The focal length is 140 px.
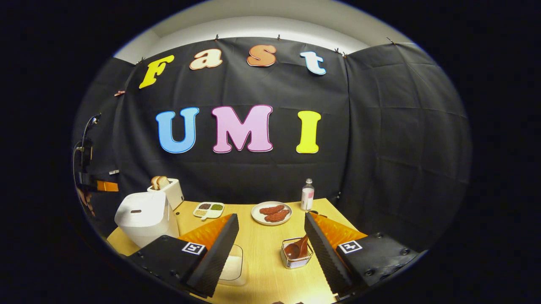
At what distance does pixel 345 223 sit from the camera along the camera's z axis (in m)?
0.468

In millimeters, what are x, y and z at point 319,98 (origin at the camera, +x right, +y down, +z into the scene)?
(340, -450, 830)

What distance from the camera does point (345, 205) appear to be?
0.901 meters

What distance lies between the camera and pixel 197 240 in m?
0.075

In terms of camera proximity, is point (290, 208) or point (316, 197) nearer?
point (290, 208)

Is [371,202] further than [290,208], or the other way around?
[371,202]

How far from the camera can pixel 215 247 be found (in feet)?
0.231

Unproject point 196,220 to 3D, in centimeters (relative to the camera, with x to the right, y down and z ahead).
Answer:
(-35.7, 35.4, 50.3)

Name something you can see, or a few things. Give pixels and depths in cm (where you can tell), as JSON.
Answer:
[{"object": "small wire-mesh chopstick holder", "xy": [298, 261]}, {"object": "clear plastic rice container", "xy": [233, 266]}, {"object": "lid", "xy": [135, 210]}, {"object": "pale wooden table", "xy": [266, 249], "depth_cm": 36.8}]

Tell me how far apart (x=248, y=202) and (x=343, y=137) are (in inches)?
33.45

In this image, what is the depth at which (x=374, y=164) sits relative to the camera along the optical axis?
2.375 feet

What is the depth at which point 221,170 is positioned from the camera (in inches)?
30.12

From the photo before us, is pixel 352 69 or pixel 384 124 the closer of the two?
pixel 384 124

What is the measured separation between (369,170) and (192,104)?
1249 millimetres

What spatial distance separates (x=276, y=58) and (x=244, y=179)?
3.156 ft

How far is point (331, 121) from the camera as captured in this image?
34.19 inches

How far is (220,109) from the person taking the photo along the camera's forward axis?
0.704 metres

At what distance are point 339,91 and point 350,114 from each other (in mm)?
225
